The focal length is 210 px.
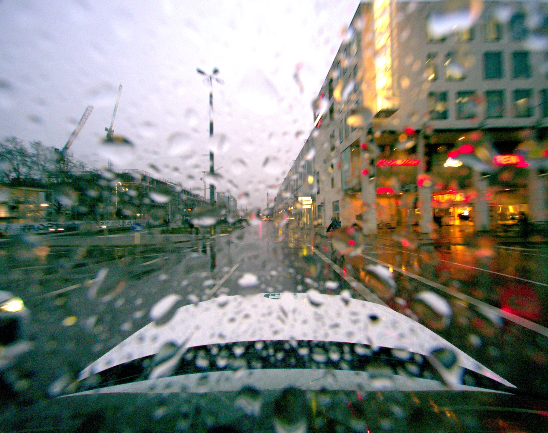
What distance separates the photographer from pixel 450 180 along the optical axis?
21.8 m

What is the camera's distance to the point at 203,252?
57.5 ft

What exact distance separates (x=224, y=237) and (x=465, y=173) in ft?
84.5

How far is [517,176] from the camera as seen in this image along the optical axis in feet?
71.4

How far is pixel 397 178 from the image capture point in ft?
71.4

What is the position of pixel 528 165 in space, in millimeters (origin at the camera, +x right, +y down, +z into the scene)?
(23174, -4588, 18956)

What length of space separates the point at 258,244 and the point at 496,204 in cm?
3007

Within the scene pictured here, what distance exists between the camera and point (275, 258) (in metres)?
8.14

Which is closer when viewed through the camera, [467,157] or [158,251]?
[158,251]

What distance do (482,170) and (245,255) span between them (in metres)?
22.8

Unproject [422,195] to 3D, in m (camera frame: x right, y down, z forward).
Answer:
(13.12, -1.77, 18.57)

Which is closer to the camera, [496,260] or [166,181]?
[496,260]

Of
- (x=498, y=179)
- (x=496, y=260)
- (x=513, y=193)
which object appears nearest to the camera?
(x=496, y=260)

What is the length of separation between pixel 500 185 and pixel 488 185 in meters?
6.19

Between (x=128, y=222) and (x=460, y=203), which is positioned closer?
(x=128, y=222)

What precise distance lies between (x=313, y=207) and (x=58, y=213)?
74.5 m

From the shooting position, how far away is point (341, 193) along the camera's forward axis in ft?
79.7

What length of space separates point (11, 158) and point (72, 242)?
59.4 m

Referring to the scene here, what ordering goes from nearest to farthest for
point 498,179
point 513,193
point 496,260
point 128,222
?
point 496,260
point 128,222
point 498,179
point 513,193

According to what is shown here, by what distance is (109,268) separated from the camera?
11.6m

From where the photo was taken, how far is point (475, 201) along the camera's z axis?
1889 centimetres

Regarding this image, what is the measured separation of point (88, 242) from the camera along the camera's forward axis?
1114 centimetres

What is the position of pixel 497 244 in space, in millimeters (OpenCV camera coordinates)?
(12500, 1651, 11666)
